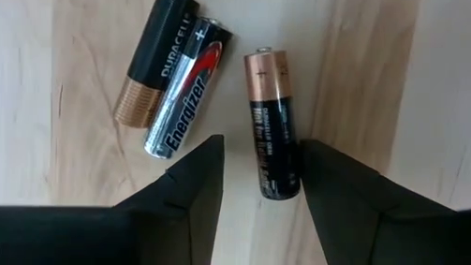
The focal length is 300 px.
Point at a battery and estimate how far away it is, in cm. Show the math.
Location: (170, 22)
Edge pixels: (135, 50), (174, 66)
Span in pixels = √((174 − 135)² + (66 − 50)²) = 42 px
Real span ≈ 1.2 cm
Depth = focal length × real span / span in pixels = 300 × 1.2 / 42 = 8.6 cm
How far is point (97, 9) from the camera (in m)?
0.092
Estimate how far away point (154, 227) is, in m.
0.043
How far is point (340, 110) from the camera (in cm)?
8.8
